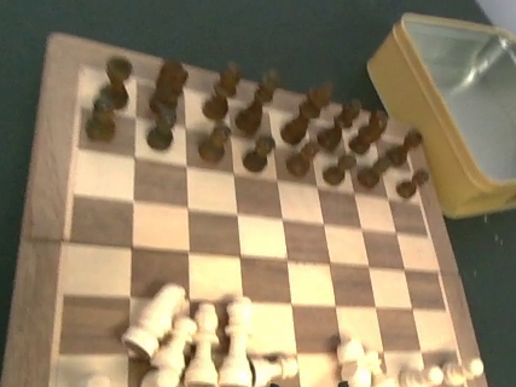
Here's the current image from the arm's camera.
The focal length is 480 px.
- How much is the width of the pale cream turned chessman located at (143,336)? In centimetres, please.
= 1.6
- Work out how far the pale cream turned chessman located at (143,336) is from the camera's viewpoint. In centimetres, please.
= 22.2
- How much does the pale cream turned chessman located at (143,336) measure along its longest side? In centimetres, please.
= 4.1
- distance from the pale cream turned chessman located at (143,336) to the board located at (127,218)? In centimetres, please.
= 7.2
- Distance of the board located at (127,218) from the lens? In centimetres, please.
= 25.9
